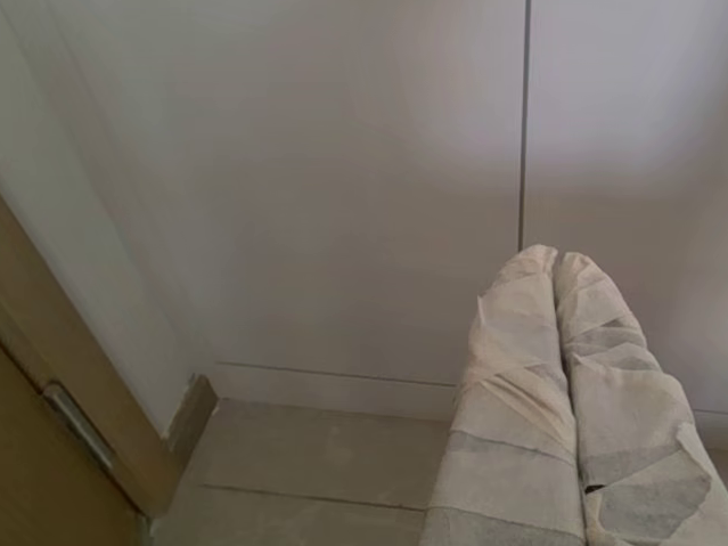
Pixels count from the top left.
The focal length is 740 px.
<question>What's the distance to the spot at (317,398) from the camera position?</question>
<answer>119.1 centimeters.</answer>
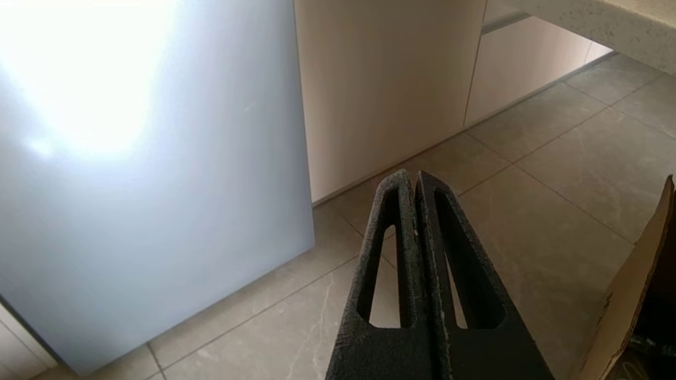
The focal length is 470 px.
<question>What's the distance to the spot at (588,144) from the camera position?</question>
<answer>154.7 centimeters.</answer>
